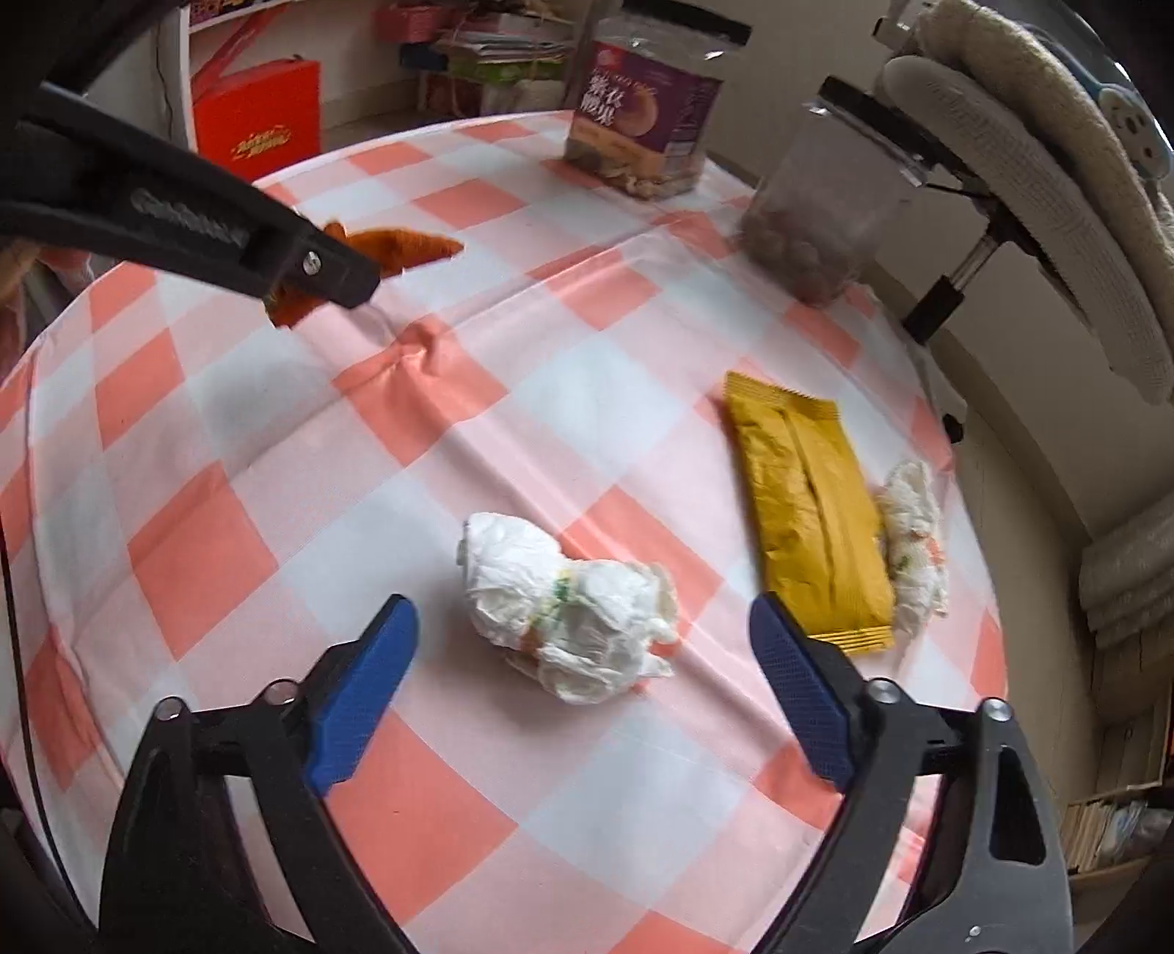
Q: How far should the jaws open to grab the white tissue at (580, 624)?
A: 5.1 centimeters
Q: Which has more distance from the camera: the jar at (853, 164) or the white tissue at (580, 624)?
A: the jar
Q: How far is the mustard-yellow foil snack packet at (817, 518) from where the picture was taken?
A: 16.7 centimeters
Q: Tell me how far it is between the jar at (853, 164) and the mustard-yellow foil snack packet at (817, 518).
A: 22.5 centimeters
